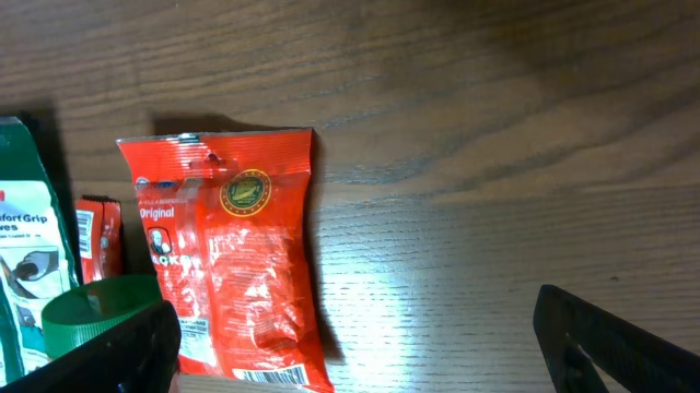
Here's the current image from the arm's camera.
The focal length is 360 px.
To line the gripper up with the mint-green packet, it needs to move 22.0 cm left.
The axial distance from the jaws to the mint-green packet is 13.3 cm.
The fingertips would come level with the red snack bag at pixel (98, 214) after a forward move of 14.1 cm.
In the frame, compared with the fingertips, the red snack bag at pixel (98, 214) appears higher.
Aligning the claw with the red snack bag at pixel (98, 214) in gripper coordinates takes 17.1 cm left and 4.1 cm down.
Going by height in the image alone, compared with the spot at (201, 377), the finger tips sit higher.
